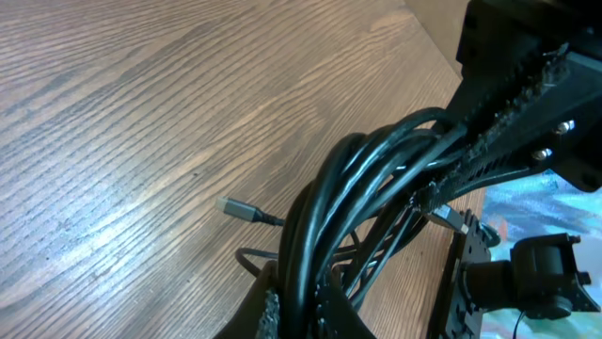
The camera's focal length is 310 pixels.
Pixel (23, 321) and pixel (518, 88): which one is nearer to the camera? Answer in a sentence. Answer: Pretty sure it's pixel (518, 88).
How far off is pixel (277, 167) from whoever took this picture? Answer in a sentence. Answer: The depth is 35.8 centimetres.
Which is nearer to us in this shot, pixel (499, 224) or pixel (199, 303)? Tell me briefly. Answer: Pixel (199, 303), I think.
Report the depth value at pixel (541, 300). Answer in a sentence. Answer: Its depth is about 34.3 centimetres.
In this image, is pixel (125, 124) over 11 centimetres away from the camera? (yes/no) Answer: Yes
